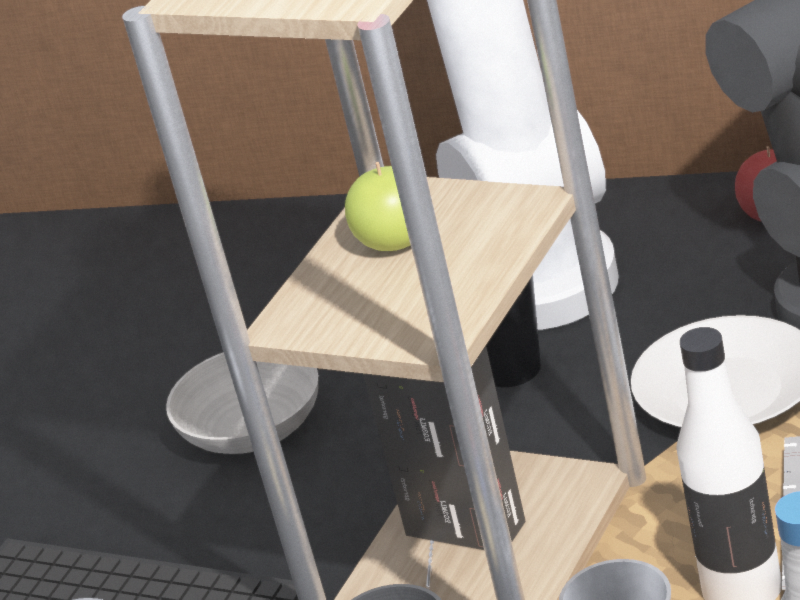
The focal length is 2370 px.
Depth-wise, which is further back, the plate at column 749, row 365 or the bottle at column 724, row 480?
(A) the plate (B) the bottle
(A) the plate
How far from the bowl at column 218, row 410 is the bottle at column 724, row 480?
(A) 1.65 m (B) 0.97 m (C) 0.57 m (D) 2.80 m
(C) 0.57 m
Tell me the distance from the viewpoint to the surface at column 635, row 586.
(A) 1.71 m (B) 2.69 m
(A) 1.71 m
